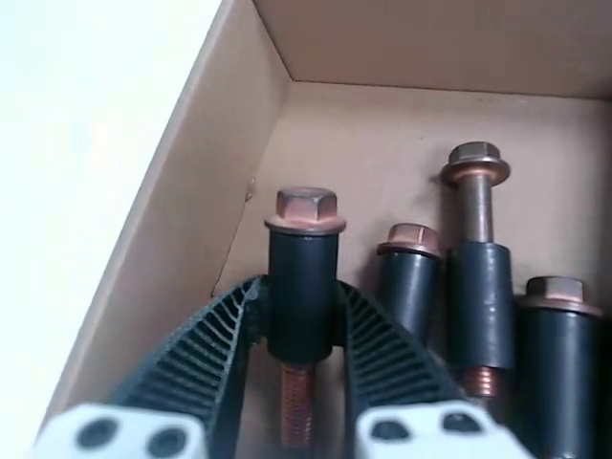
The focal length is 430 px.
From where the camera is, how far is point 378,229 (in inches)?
6.55

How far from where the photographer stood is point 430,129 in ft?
0.574

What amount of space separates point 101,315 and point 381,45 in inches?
5.35

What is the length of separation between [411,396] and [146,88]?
0.596ft

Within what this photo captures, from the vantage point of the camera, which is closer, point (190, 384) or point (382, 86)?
point (190, 384)

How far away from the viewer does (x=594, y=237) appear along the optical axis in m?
0.145

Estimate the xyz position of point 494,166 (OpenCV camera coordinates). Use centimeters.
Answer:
(6.2, -2.2, 14.9)

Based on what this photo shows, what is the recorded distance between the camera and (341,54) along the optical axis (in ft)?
0.579

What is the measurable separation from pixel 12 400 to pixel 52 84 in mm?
153

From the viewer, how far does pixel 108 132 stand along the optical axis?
0.199 m

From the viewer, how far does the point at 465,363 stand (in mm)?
131

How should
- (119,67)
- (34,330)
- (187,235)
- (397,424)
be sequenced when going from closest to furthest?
(397,424), (187,235), (34,330), (119,67)

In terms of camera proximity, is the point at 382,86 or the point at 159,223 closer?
the point at 159,223

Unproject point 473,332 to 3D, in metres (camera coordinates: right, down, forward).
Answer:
(0.048, 0.031, 0.131)

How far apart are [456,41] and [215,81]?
0.288ft

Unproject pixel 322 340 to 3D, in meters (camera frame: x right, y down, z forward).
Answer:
(0.002, 0.033, 0.126)

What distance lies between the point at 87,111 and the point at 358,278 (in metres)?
0.153

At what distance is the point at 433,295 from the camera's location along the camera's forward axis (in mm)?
148

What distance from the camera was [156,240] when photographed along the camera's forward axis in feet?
0.430

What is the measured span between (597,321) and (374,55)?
0.123m

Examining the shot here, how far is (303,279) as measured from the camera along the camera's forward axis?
0.398 feet

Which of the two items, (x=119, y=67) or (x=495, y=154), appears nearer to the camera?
(x=495, y=154)

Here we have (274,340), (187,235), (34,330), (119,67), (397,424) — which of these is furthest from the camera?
(119,67)
